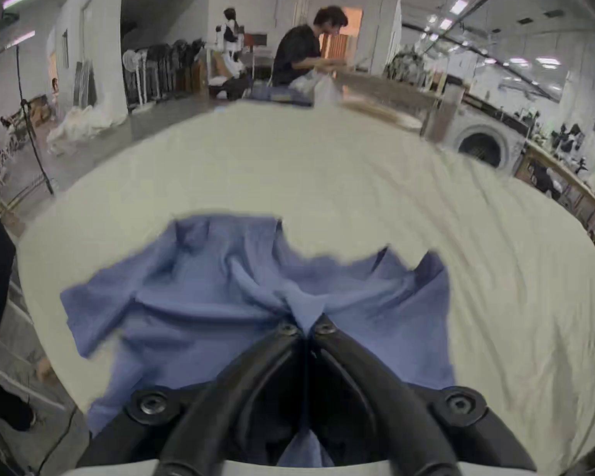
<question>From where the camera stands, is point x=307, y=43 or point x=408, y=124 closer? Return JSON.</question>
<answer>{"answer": "point x=307, y=43"}</answer>
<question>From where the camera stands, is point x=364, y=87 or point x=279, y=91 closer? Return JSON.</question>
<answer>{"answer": "point x=279, y=91"}</answer>
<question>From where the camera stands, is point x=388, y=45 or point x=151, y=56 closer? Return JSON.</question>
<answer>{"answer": "point x=151, y=56"}</answer>
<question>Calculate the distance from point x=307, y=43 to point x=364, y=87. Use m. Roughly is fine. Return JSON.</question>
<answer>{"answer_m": 0.5}</answer>
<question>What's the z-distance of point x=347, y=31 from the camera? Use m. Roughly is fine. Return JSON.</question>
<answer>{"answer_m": 4.1}</answer>
